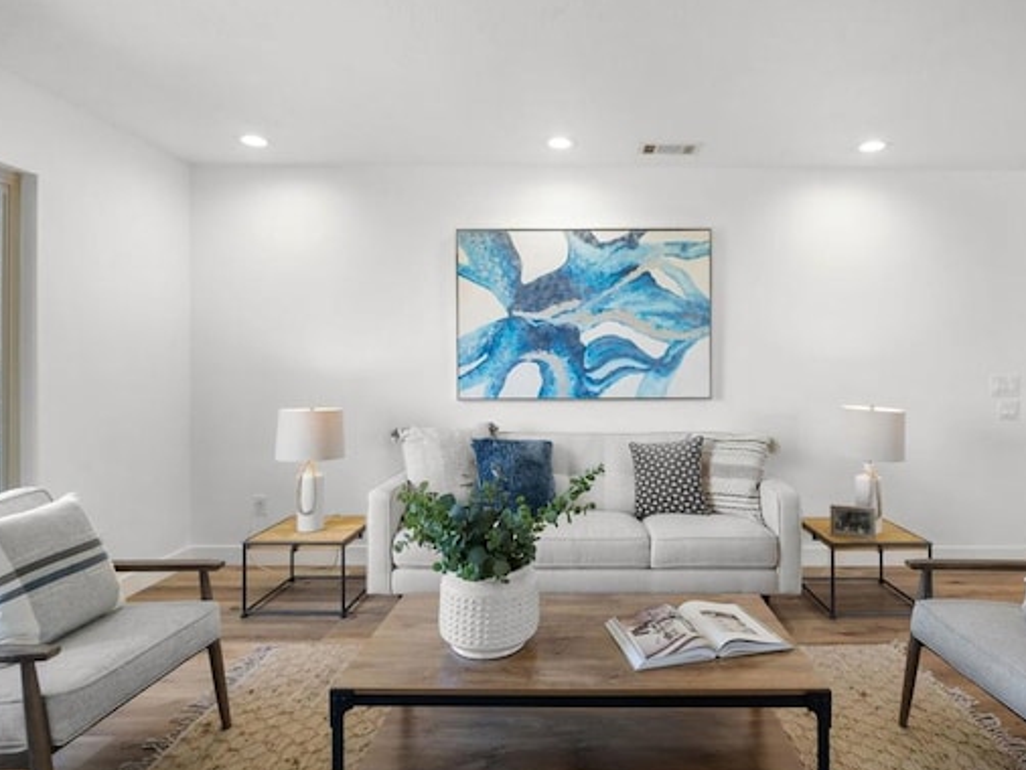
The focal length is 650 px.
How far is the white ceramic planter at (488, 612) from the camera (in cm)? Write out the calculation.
Edge pixels: (437, 612), (540, 612)
Real size ≈ 29.4 cm
Apparent size = 540 − 437 = 103 px
Depth = focal length × real size / apparent size = 650 × 29.4 / 103 = 185.5 cm
